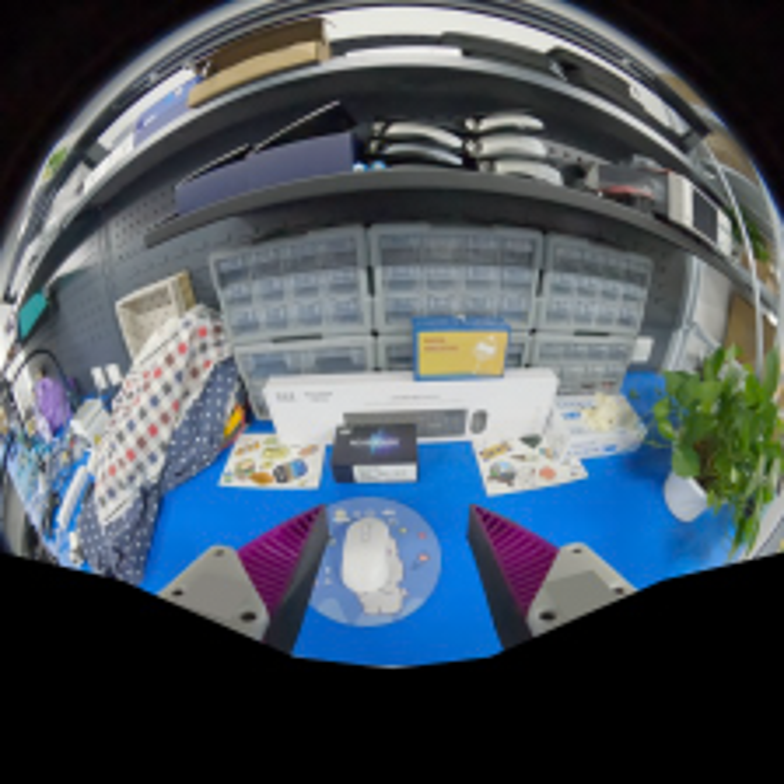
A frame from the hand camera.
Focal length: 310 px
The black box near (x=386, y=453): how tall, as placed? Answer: About 5.4 cm
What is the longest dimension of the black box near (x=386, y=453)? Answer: About 13.3 cm
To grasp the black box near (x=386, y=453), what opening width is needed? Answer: About 9.1 cm
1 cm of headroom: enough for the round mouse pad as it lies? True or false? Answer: False
